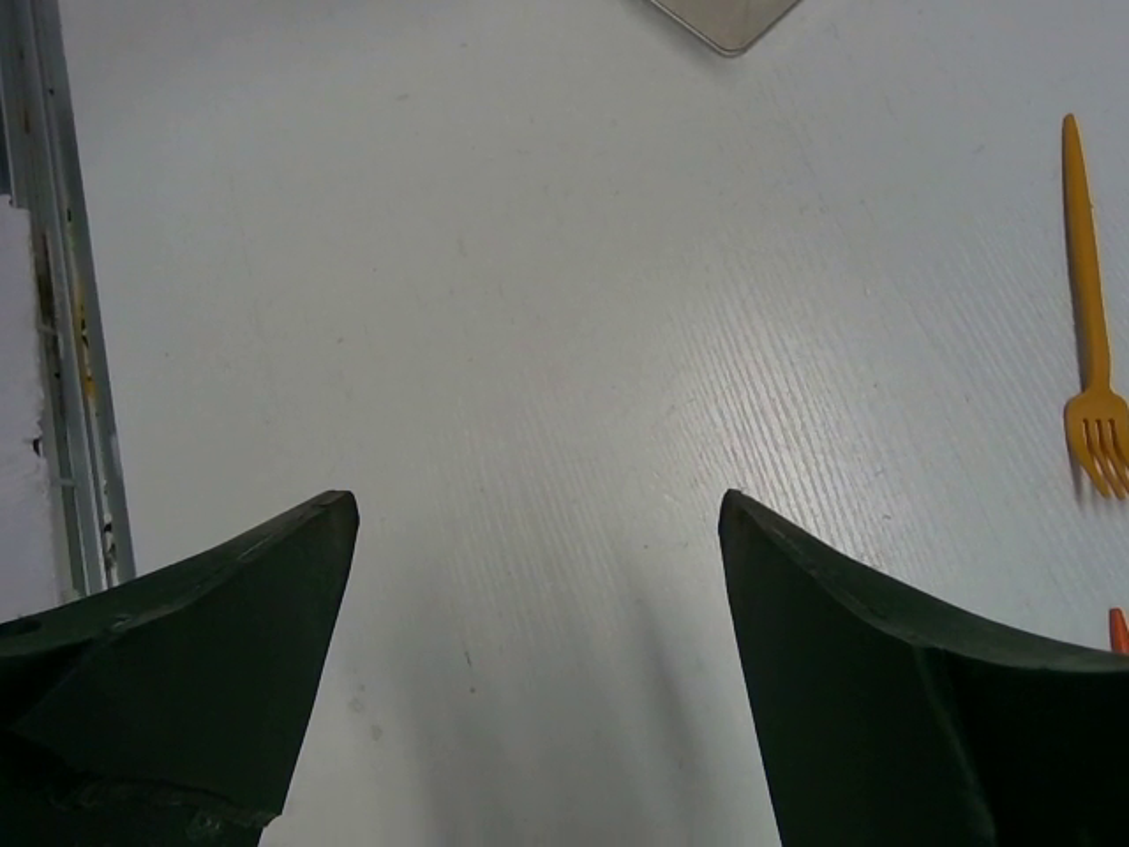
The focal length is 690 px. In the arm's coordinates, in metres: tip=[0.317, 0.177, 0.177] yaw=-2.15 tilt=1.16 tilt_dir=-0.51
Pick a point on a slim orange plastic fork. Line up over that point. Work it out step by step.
Slim orange plastic fork: pixel (1096, 413)
Spot straight below the gripper: (608, 567)
Offset right in the picture ≈ 0.202 m
Offset up in the picture ≈ 0.060 m
Picture right, in the arm's axes = (cos(yaw), sin(yaw)) = (cos(-2.15), sin(-2.15)) = (-0.547, -0.837)
Picture up, in the arm's axes = (-sin(yaw), cos(yaw)) = (0.837, -0.547)
Move = offset right × picture right + offset up × picture up = 0.202 × (-0.547, -0.837) + 0.060 × (0.837, -0.547) = (-0.060, -0.202) m
New position = tip + move = (0.317, 0.177) + (-0.060, -0.202) = (0.257, -0.025) m
Length of the move = √((-0.060)² + (-0.202)²) = 0.211 m
Lined up before moving (within 0.02 m)? 0.211 ≥ 0.02, so no
